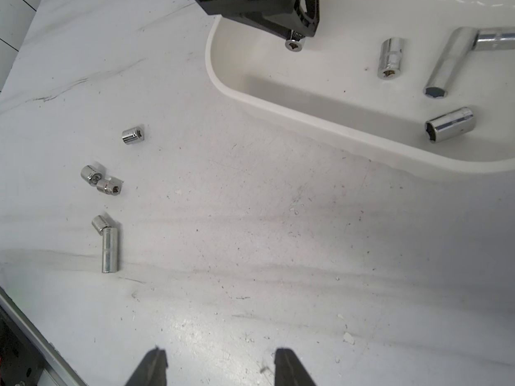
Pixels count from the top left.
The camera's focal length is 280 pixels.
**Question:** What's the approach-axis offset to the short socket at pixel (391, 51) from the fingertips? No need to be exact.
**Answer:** 20 cm

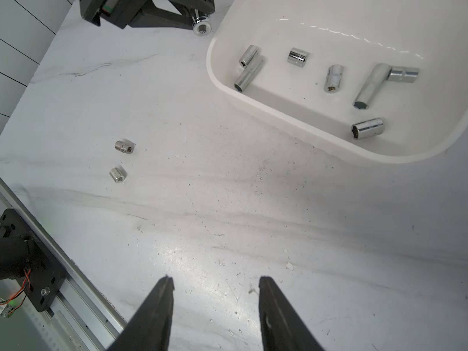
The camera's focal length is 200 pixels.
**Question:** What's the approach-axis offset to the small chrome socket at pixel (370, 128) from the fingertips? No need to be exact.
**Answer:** 15 cm

